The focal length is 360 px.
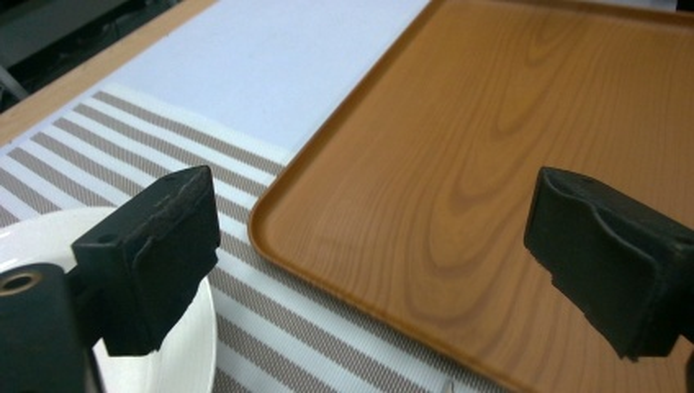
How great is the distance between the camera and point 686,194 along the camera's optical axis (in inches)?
8.87

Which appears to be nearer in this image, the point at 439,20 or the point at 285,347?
the point at 285,347

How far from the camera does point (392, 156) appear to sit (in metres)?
0.270

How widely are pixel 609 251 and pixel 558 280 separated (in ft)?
0.058

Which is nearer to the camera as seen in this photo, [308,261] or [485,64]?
[308,261]

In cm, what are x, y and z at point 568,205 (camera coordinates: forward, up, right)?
(8.1, -0.2, 5.1)

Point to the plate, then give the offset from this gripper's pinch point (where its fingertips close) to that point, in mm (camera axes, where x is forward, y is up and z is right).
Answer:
(33,238), offset (110, -24, -207)

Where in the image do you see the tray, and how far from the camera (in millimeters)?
(526, 123), 277 millimeters

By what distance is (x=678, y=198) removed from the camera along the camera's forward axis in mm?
224

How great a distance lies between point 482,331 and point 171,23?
49.8cm

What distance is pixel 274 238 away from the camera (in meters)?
0.235

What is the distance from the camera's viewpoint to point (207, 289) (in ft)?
0.594

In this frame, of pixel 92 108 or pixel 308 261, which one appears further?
pixel 92 108

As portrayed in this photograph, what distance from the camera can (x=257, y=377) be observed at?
18.8 centimetres

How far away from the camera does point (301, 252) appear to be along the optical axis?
0.226 m

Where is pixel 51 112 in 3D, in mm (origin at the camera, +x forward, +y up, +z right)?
(359, 86, -301)

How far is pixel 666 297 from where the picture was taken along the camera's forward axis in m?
0.061

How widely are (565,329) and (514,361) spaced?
1.31 inches

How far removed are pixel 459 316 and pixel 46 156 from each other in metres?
0.367
